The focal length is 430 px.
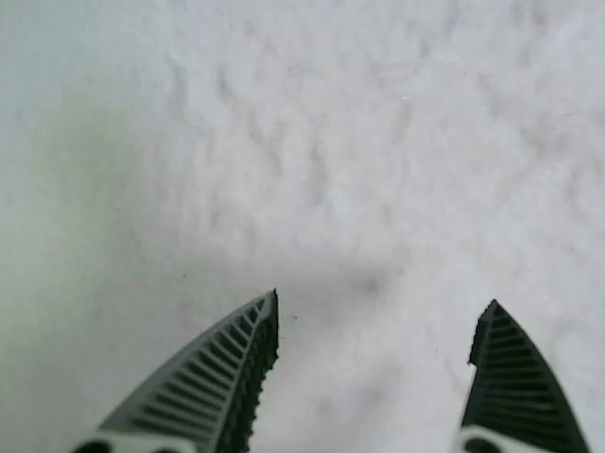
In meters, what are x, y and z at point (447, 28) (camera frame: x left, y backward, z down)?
(-0.052, -0.145, -0.065)

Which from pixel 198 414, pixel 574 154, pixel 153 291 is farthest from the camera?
pixel 153 291

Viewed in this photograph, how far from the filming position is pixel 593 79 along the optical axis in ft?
0.445

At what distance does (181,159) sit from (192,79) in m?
0.030

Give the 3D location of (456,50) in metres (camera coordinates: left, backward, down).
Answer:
(-0.054, -0.144, -0.057)

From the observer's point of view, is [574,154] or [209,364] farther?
[574,154]

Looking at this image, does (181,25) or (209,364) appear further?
(181,25)

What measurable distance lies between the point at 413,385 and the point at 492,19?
12.3 centimetres

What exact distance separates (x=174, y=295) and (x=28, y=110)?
0.095 meters

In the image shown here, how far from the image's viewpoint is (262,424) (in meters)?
0.146

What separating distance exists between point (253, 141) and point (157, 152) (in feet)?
0.121

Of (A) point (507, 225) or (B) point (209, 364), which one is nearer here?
(B) point (209, 364)

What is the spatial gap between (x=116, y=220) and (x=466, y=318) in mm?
127

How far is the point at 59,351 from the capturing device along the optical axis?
0.160 metres

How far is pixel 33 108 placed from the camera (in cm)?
17.0

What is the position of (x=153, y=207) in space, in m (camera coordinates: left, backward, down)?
(0.051, -0.158, -0.005)

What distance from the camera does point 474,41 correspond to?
0.143m

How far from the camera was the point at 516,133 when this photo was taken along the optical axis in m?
0.139

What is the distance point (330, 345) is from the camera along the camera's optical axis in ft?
0.473

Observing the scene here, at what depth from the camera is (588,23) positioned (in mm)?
137

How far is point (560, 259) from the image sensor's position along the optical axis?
0.442 ft

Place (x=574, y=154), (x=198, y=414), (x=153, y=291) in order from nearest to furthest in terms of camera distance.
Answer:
1. (x=198, y=414)
2. (x=574, y=154)
3. (x=153, y=291)

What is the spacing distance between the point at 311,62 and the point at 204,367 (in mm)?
109
